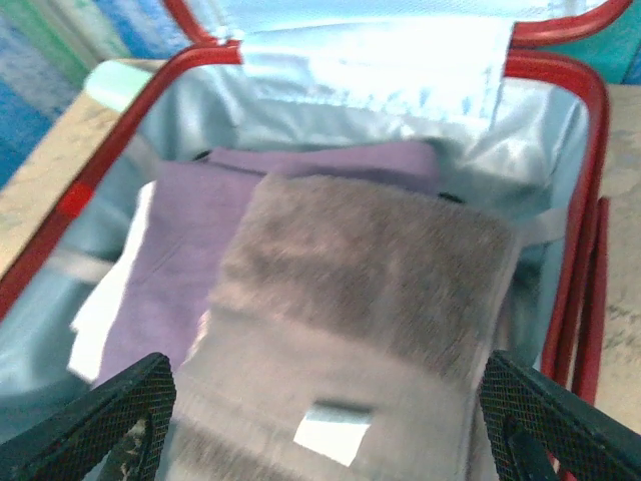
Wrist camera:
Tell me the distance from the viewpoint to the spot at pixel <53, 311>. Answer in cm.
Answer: Around 35.6 cm
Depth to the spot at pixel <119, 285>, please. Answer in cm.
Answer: Around 34.9 cm
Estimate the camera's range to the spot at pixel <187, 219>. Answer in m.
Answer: Around 0.353 m
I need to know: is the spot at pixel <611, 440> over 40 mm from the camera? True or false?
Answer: True
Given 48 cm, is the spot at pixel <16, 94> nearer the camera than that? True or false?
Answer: False
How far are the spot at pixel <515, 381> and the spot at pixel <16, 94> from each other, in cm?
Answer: Around 84.5 cm
